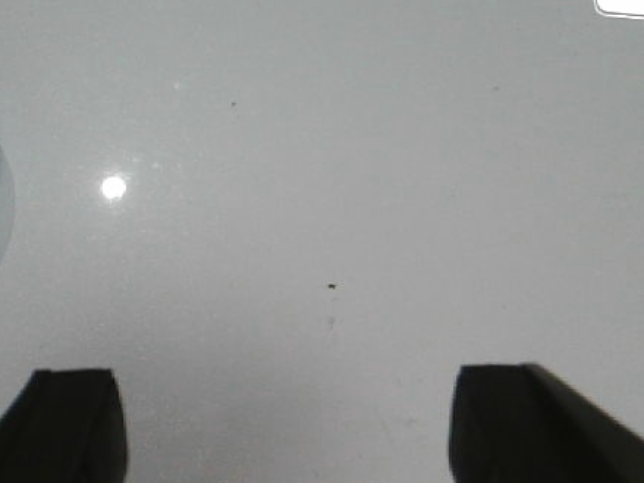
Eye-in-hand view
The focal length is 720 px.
In camera coordinates, pixel (225,309) has a depth of 15 inches.
Going straight from pixel (561,331) to pixel (3,135) covers 13 inches.
Weighing pixel (561,331) against pixel (580,80) for camera distance, the nearer is pixel (561,331).
The distance from pixel (549,388) to pixel (288,112) is 14 inches.
